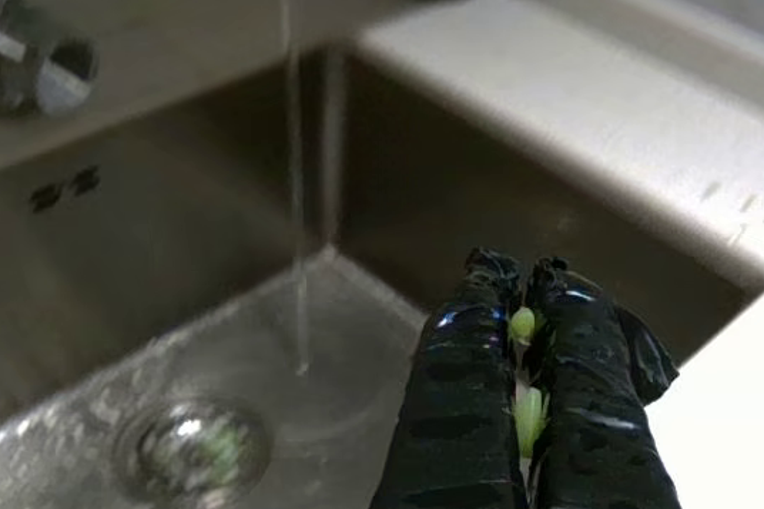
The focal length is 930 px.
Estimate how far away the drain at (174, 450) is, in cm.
71.3
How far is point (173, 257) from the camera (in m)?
0.742
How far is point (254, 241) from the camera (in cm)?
80.2
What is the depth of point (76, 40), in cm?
55.7
